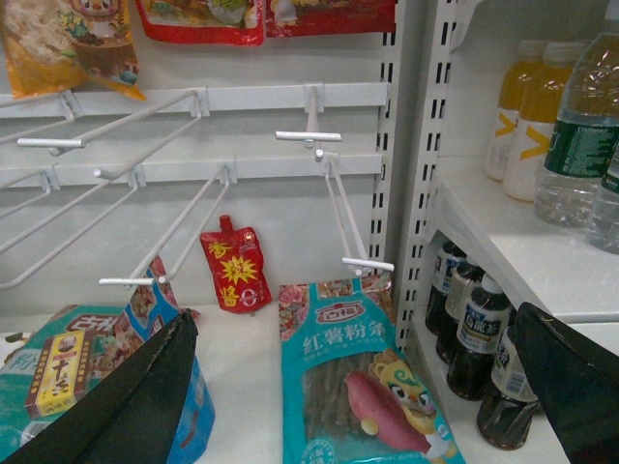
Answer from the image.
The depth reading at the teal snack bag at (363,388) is 0.477 m.
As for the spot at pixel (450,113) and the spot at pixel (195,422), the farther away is the spot at pixel (450,113).
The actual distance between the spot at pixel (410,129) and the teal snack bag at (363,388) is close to 0.387 m.
